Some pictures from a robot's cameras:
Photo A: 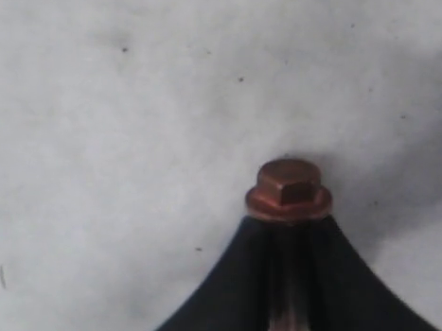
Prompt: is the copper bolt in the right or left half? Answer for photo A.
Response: right

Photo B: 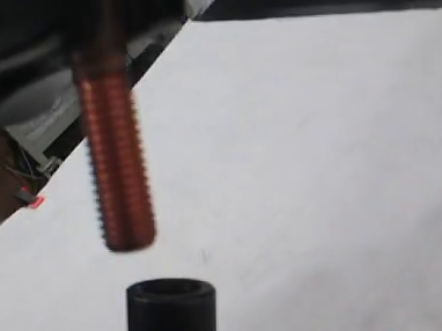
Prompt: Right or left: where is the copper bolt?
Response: left

